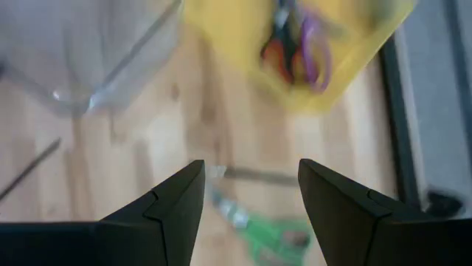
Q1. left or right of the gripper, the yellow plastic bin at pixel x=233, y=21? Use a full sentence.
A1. Measured against the claw, the yellow plastic bin at pixel x=233, y=21 lies left.

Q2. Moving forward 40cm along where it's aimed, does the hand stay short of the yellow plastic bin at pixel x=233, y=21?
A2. No

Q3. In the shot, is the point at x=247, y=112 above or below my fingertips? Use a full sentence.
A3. In the shot, the point at x=247, y=112 is above the fingertips.

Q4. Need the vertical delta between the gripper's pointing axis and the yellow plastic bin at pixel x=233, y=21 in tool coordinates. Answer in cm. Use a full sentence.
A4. In the gripper's frame, the yellow plastic bin at pixel x=233, y=21 sits relative to its pointing line, up or down, at 8.0cm up.

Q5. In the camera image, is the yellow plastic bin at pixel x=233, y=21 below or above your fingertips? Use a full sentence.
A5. In the camera image, the yellow plastic bin at pixel x=233, y=21 is above the fingertips.

